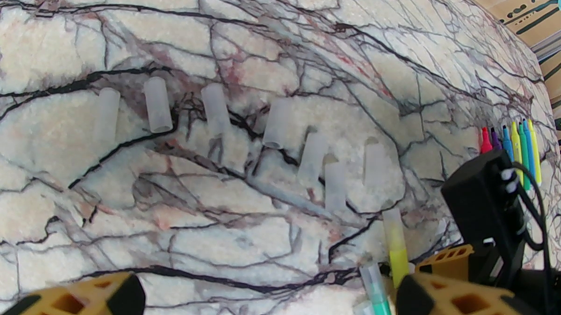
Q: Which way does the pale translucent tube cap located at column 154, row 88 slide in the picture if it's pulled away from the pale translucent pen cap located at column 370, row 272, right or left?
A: left
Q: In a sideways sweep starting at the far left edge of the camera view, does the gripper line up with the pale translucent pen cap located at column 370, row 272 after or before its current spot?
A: after
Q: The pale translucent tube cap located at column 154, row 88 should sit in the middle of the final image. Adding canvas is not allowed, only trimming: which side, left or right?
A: right
